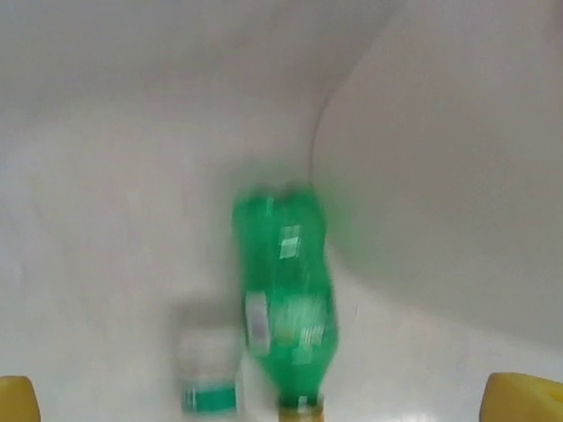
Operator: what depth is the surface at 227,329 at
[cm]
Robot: ~33.9 centimetres
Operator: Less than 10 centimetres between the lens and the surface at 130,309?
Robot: No
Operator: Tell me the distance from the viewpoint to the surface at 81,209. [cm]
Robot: ~32.3 centimetres
